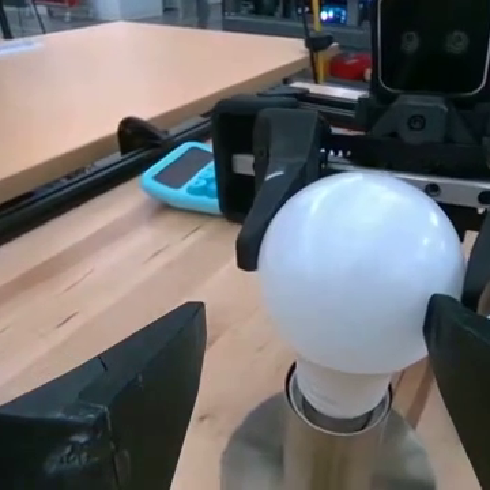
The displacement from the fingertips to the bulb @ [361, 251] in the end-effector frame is eleven millimetres to the right, sixteen millimetres up and ten millimetres forward.
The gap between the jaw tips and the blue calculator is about three hundred thirty-three millimetres.
